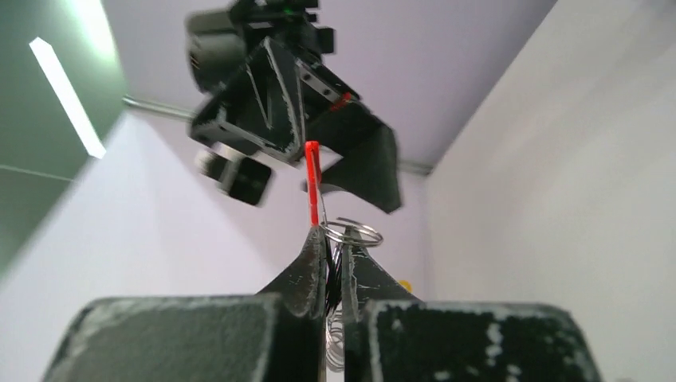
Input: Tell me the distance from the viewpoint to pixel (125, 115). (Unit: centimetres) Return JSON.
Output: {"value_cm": 98.3}
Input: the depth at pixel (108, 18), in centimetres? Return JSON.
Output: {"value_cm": 81.2}
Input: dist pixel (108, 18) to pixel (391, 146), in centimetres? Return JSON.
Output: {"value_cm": 89.0}
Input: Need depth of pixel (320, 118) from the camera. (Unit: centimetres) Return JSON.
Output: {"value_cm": 26.8}
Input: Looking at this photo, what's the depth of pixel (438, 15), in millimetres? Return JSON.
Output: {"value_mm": 738}
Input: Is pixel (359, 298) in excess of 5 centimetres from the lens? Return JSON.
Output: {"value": true}
